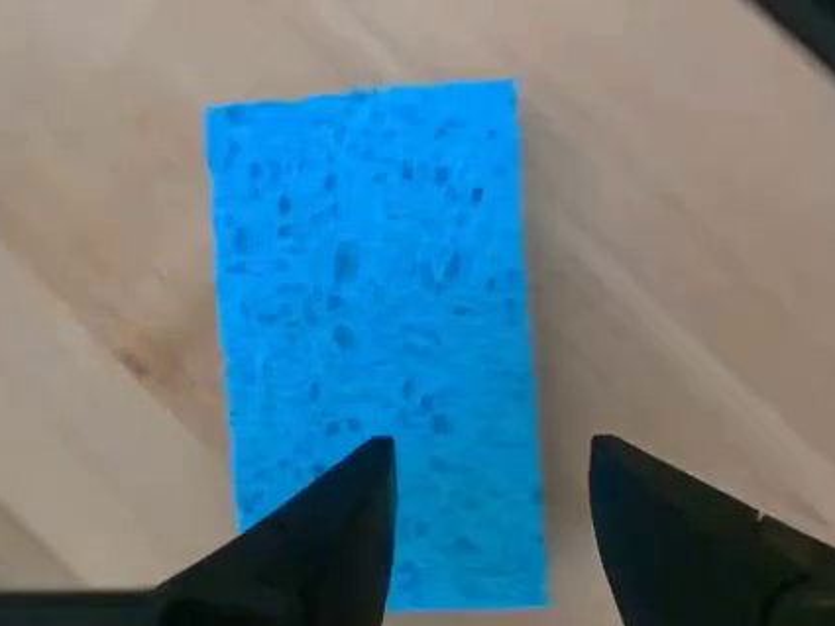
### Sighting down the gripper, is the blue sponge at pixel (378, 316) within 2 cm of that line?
Nope.

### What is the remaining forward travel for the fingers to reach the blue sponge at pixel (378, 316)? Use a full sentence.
The approach depth from the fingertips to the blue sponge at pixel (378, 316) is about 2.3 cm.

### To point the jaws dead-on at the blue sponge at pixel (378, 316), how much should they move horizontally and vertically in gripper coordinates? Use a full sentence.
It's 2.2 cm left and 2.1 cm up in the gripper's frame.

